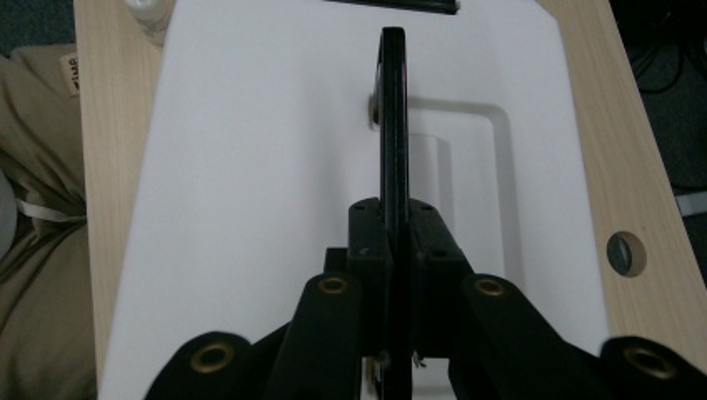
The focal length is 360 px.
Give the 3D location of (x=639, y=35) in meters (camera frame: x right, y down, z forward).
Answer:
(0.943, -0.540, 1.184)

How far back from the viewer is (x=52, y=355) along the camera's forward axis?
0.363 m

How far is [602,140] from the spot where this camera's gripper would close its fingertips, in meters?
0.409

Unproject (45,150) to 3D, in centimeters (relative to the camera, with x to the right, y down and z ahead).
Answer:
(-34.8, -5.5, 40.7)

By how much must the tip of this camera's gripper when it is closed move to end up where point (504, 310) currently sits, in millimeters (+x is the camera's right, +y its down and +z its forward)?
(18, 13, -48)

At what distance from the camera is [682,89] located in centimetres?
129.4

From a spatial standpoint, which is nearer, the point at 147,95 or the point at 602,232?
the point at 147,95

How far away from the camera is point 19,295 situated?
14.56 inches

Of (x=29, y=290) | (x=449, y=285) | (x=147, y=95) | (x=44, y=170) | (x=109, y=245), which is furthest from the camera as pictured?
(x=44, y=170)

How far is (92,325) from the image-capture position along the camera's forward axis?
372 millimetres

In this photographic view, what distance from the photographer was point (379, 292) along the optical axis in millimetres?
77

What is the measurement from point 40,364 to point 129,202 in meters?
0.204

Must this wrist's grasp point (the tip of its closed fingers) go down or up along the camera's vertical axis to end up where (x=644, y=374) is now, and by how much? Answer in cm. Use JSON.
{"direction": "down", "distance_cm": 1.9}

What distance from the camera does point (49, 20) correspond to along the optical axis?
3.202 ft

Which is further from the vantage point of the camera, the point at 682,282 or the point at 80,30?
the point at 682,282

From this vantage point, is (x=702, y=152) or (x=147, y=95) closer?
(x=147, y=95)

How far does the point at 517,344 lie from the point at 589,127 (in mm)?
440

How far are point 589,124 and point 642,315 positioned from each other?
0.212 m

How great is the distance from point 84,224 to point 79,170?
0.066 meters

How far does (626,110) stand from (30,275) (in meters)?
0.686

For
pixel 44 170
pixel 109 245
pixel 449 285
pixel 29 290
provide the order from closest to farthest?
pixel 449 285 < pixel 109 245 < pixel 29 290 < pixel 44 170

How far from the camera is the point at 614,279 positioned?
37.6 centimetres

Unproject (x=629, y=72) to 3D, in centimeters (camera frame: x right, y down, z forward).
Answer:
(33.3, -15.4, 43.3)

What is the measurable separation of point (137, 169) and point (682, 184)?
5.223 feet

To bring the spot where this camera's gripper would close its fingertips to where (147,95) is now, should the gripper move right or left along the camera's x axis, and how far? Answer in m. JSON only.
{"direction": "left", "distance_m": 0.202}

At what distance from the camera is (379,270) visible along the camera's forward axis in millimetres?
76

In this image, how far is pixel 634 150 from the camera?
41.2 cm
